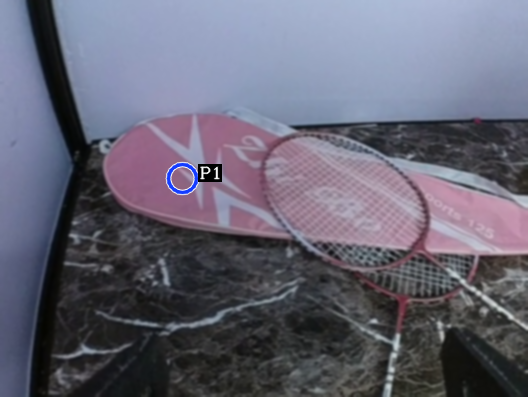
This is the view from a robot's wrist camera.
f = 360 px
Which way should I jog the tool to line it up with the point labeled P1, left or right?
left
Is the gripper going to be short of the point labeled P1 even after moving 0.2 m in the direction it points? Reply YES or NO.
YES
